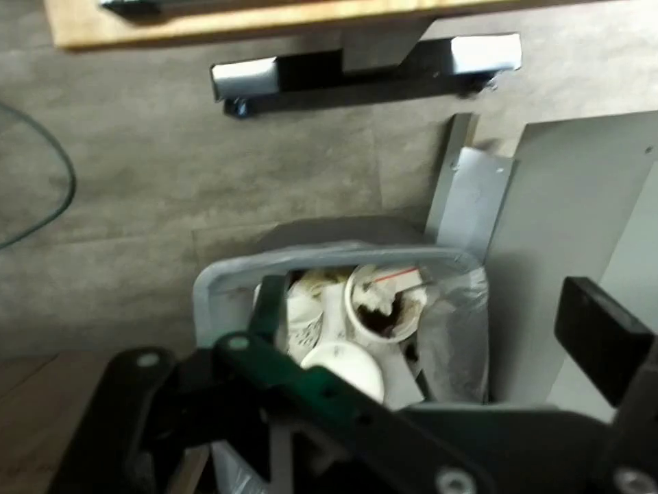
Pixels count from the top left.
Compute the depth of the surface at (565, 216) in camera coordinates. 76.3 centimeters
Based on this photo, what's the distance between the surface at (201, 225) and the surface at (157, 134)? 24.5 centimeters
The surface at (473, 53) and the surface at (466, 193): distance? 30.7 centimeters
